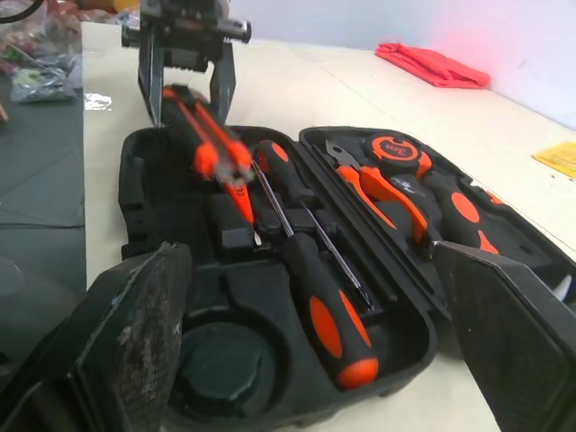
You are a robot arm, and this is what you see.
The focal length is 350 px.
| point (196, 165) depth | 186 mm. |
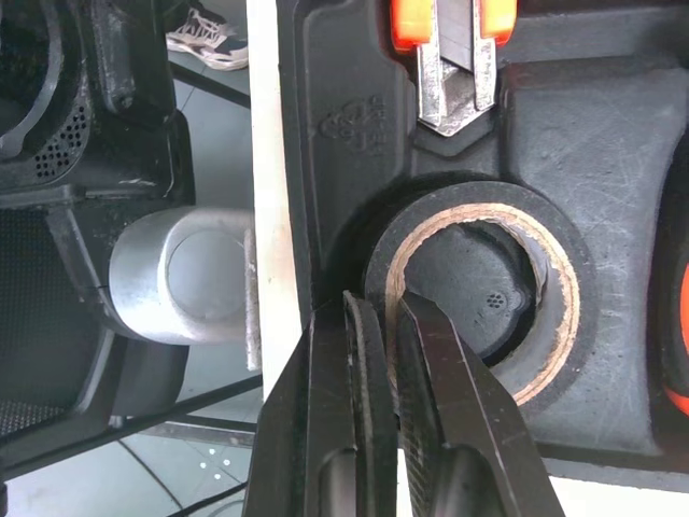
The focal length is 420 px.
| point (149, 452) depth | 851 mm. |
